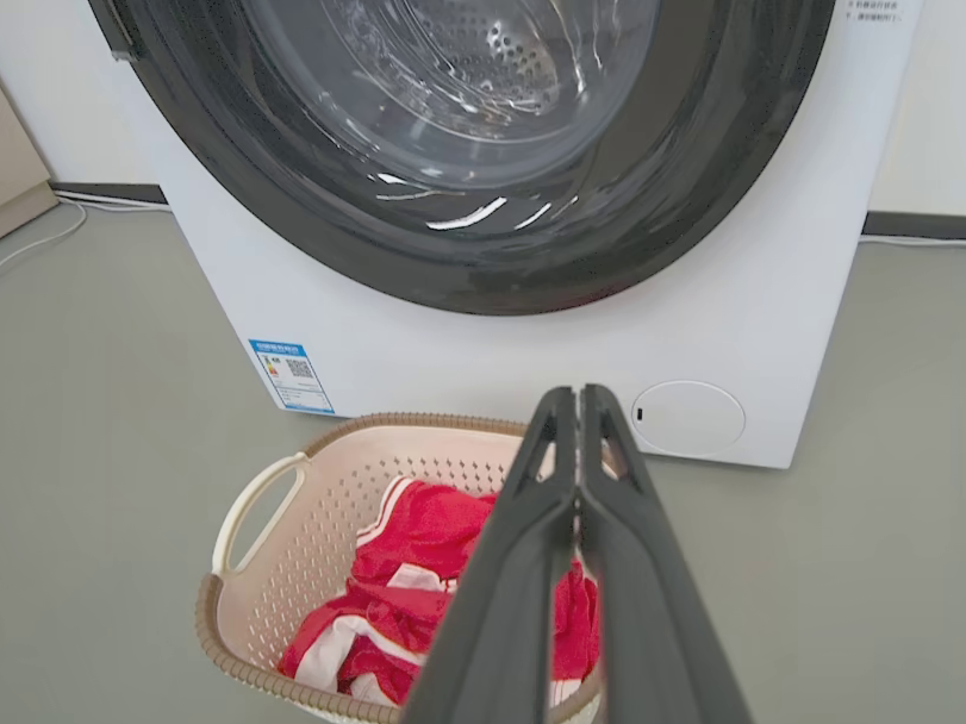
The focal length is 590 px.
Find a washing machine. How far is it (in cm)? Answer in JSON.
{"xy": [518, 85], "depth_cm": 47.2}
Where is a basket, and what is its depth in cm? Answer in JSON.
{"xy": [455, 450], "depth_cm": 56.3}
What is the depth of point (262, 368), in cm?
73.9
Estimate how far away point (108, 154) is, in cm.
135.9
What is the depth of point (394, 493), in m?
0.577
